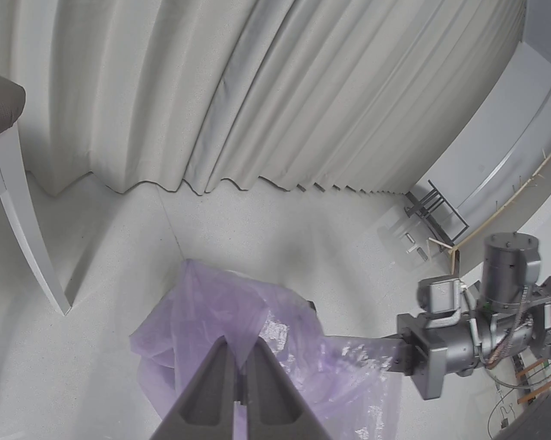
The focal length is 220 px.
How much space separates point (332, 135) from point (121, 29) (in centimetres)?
83.9

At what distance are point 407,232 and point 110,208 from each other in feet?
7.200

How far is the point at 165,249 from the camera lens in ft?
1.858

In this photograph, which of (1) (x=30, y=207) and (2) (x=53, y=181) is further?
(2) (x=53, y=181)

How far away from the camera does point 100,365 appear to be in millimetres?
300

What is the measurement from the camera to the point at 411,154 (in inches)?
73.31

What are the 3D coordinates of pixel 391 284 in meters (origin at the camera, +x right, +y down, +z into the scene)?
(0.630, 0.338, 1.142)

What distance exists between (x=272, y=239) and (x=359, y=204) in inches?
41.12

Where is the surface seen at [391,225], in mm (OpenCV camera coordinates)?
(965, 41, 1788)

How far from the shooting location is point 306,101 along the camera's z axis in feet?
2.669

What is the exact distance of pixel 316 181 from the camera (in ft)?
4.329

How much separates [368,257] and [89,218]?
1.244 meters

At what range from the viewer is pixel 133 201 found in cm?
60.2

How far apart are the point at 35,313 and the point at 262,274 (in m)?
0.616

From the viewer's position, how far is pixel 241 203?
890mm

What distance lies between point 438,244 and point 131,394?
290.2 cm

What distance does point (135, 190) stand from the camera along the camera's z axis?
0.632 meters

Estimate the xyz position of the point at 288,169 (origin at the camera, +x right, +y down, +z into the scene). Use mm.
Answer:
(60, -233, 1034)

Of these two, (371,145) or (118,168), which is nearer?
(118,168)

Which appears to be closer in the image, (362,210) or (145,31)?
(145,31)

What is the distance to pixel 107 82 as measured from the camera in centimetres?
38.9

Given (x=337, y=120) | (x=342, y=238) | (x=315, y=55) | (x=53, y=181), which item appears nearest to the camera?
(x=53, y=181)

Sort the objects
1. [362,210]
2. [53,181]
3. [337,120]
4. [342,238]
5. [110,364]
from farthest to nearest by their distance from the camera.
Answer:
[362,210], [342,238], [337,120], [53,181], [110,364]
